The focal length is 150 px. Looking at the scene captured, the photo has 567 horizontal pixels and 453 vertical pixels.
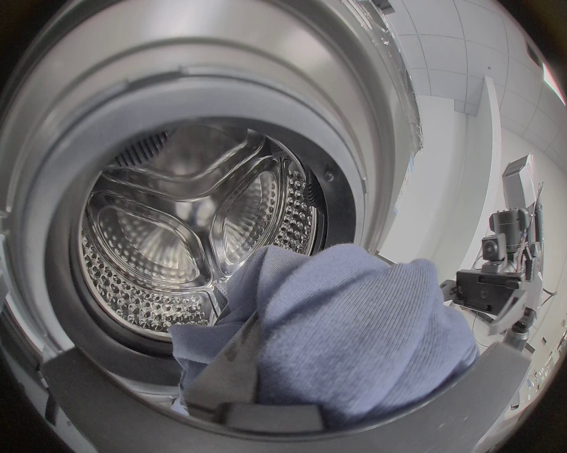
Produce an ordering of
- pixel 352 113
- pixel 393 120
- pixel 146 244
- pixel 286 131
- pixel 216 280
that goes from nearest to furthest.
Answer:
pixel 286 131 < pixel 352 113 < pixel 393 120 < pixel 146 244 < pixel 216 280

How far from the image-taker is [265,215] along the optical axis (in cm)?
46.6

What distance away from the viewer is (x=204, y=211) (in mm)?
326

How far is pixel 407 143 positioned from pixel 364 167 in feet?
0.424

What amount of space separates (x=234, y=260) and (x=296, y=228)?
0.206 metres

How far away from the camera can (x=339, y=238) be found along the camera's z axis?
19.5 cm

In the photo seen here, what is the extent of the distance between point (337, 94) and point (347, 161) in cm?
5.0

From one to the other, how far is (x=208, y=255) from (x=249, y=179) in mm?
225

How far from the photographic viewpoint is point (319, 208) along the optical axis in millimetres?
198

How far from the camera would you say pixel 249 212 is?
16.62 inches

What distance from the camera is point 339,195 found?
147 mm

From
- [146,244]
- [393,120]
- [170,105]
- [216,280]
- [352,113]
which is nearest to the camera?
[170,105]

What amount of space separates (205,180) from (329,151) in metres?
0.295

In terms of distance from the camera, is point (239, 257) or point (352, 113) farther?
point (239, 257)

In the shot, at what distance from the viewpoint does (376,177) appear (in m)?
0.158

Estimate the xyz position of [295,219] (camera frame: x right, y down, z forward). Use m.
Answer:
(0.034, -0.016, 0.437)

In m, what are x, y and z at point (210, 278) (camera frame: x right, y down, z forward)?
(-0.214, 0.157, 0.413)

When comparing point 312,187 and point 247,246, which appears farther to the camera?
point 247,246

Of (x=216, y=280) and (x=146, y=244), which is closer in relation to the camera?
(x=146, y=244)

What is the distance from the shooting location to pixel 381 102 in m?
0.103

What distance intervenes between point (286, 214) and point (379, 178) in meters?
0.325

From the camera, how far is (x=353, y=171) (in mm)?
116

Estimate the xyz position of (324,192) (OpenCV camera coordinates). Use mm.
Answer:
(45, -37, 164)
